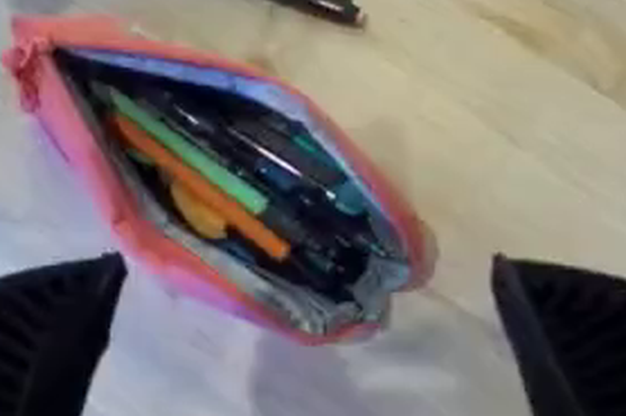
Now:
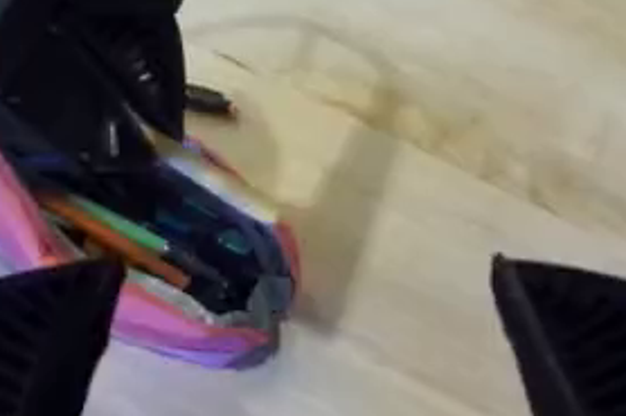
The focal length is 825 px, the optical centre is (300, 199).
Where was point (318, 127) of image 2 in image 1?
[468, 49]
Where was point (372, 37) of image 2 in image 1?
out of view
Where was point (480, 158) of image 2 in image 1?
out of view
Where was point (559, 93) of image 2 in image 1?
out of view
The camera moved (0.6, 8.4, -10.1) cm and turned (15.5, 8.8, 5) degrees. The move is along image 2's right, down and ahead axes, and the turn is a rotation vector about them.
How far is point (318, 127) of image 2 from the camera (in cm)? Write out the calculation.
Match in image 1: (468, 49)
Lens distortion: small
With the camera's turn undone = (468, 49) rotated by (-15.5, -8.8, -5) degrees = (334, 267)
Shift in y = 267 - 127 = 140 px
Pixels from centre = 267 - 199 = 68 px
Depth = (focal length × move down - pixels from centre × move ahead) / shift = (825 × 8.4 - 68 × (-10.1)) / 140 = (6930 - (-686.8)) / 140 = 7616.8 / 140 = 54.4 cm
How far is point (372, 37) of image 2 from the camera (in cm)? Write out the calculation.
Match in image 1: out of view, so can't triangulate
Estimated depth ≈ 57.3 cm
